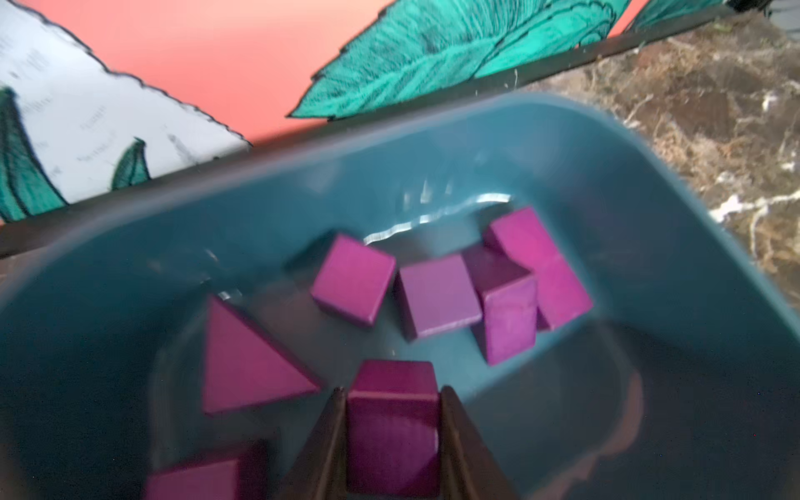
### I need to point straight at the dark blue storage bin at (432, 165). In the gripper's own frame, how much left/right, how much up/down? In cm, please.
Right by 1.9 cm, up by 5.8 cm.

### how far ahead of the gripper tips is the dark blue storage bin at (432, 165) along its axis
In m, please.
Around 0.075 m.

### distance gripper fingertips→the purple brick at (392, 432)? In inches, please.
Around 0.7 in.

